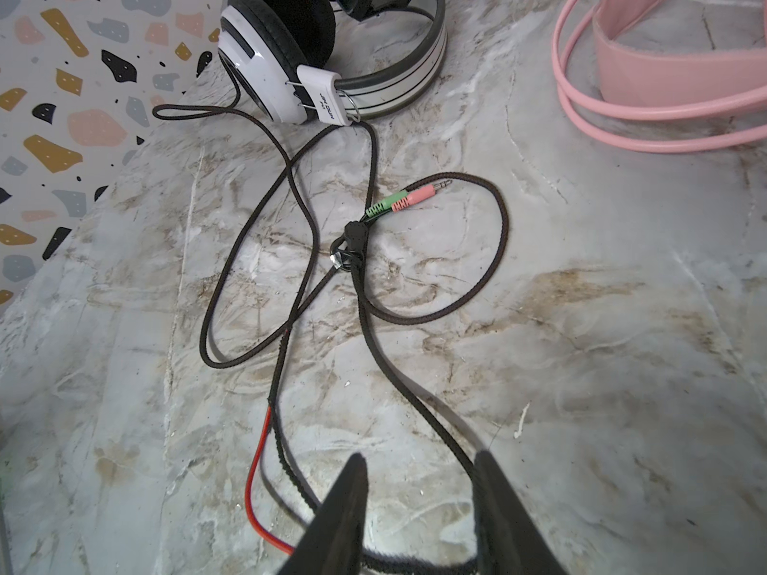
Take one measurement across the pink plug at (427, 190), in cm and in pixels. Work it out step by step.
Real span ≈ 5.0 cm
Edges: (391, 208), (451, 180)
Span in pixels = √((451 − 391)² + (208 − 180)²) = 66 px
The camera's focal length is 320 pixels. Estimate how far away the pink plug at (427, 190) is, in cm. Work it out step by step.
Distance from the camera = focal length × real span / span in pixels = 320 × 5.0 / 66 = 24.2 cm
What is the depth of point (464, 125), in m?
0.263
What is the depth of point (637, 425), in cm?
15.2
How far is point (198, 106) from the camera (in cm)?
44.5
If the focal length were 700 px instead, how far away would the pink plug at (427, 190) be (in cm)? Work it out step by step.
Distance from the camera = focal length × real span / span in pixels = 700 × 5.0 / 66 = 53.0 cm
